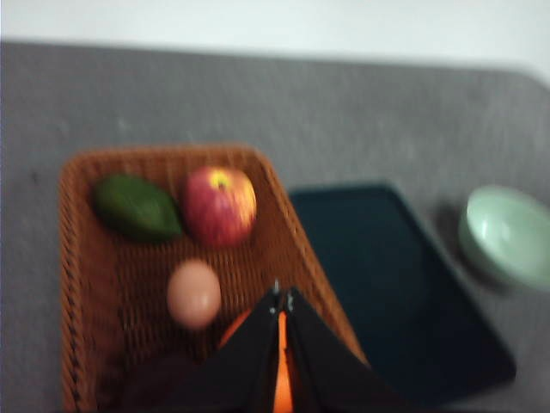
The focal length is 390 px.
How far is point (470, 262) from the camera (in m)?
0.482
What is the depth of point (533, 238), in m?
0.519
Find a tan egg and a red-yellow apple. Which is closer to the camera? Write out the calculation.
Tan egg: pixel (193, 297), depth: about 31.0 cm
Red-yellow apple: pixel (218, 200), depth: about 34.6 cm
Comparison: 31.0 < 34.6
Closer: tan egg
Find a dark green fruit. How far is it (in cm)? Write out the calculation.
Location: (132, 206)
Edges: (94, 187), (181, 231)
Apparent size = sqrt((181 - 94)^2 + (231 - 187)^2) = 97 px
Actual size: about 8.5 cm
Distance = focal length * actual size / apparent size = 390 * 8.5 / 97 = 34.2 cm
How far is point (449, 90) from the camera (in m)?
0.791
